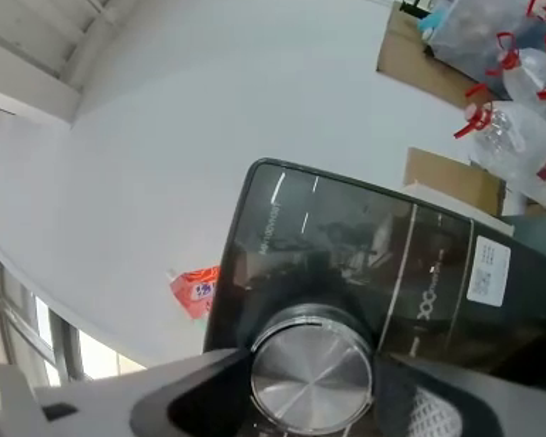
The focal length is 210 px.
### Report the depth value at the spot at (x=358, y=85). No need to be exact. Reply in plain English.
About 862 millimetres from the camera.

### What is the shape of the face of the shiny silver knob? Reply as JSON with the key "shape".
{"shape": "circle"}

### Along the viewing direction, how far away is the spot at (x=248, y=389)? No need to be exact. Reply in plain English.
82 millimetres.

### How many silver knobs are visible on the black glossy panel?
Just one

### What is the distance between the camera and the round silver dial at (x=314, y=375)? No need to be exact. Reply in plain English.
77 millimetres.

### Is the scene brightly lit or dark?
The scene is brightly lit, with light coming in from the left side.

